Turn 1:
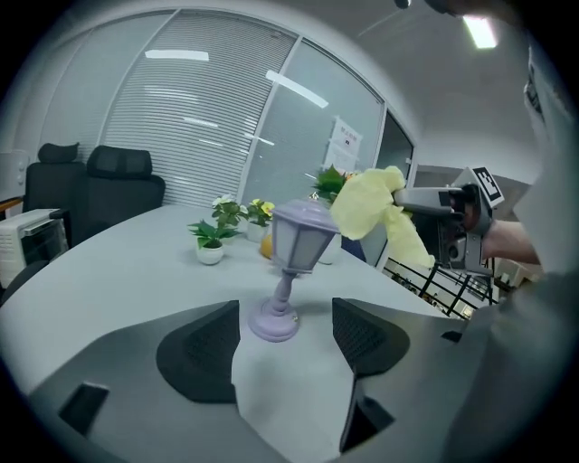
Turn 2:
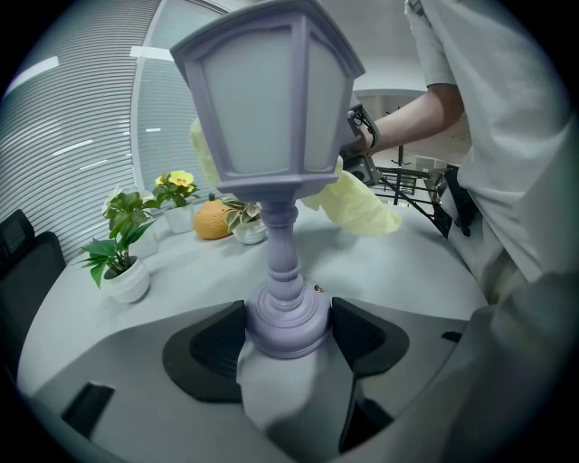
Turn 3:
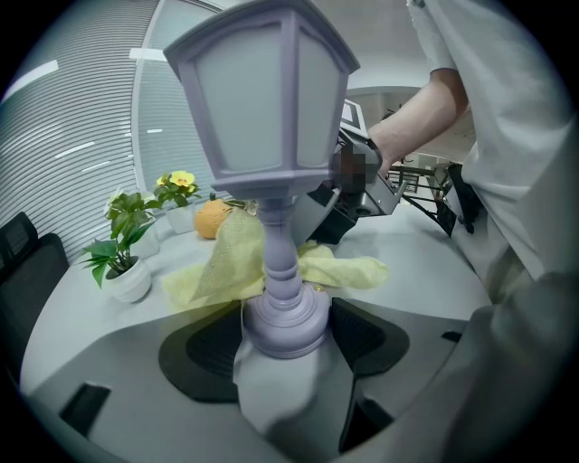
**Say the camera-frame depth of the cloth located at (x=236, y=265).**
3.5 inches

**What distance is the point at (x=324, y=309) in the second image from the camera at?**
3.9 inches

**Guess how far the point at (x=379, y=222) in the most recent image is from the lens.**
10.9 inches

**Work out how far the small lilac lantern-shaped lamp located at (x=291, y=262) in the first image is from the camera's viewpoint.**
5.3 inches

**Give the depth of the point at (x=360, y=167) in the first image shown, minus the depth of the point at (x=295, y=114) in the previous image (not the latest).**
44.3 inches

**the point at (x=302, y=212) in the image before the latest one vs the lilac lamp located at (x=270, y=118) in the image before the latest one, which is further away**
The point at (x=302, y=212) in the image before the latest one

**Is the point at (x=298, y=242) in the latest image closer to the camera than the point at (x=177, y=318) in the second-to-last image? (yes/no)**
No

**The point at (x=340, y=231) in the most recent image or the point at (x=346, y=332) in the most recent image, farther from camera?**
The point at (x=340, y=231) in the most recent image

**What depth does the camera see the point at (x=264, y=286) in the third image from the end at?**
10.5 inches

